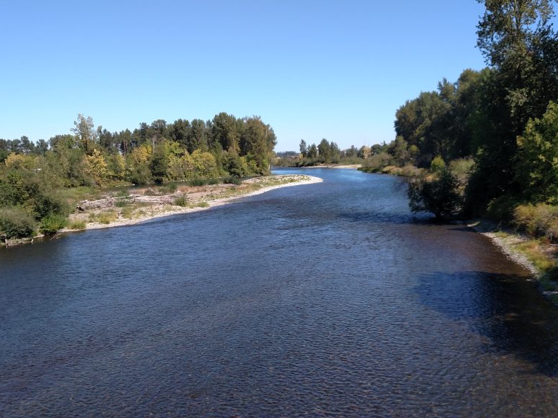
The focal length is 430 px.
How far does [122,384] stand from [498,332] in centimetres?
1334

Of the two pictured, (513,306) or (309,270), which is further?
(309,270)

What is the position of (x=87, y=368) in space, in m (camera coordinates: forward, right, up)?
(14.77, -6.61, -5.51)

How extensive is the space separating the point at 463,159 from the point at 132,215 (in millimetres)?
53269

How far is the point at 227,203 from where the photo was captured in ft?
206

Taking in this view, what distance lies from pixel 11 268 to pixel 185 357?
20683 millimetres

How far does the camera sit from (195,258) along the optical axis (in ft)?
97.3

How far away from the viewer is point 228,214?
50.8 m

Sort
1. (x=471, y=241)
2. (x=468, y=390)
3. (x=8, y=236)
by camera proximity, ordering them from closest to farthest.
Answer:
(x=468, y=390) < (x=471, y=241) < (x=8, y=236)

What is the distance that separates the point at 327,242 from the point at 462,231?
11131 mm

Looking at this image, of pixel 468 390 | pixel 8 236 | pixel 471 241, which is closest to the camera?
pixel 468 390

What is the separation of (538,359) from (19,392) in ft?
53.8

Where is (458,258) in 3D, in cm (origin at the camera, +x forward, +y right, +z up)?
(2637, 1097, -305)

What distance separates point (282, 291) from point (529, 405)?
12.3 m

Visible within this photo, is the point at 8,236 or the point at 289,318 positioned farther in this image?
the point at 8,236

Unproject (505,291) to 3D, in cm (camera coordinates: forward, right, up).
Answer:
(2010, 1056, -385)

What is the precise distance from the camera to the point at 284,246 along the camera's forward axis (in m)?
32.2

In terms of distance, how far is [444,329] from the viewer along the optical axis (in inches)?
649

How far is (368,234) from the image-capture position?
3546 centimetres

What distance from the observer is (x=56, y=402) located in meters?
12.7

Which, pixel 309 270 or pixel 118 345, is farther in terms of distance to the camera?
pixel 309 270

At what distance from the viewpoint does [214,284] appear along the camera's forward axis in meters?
23.6

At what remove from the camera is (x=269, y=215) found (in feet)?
161
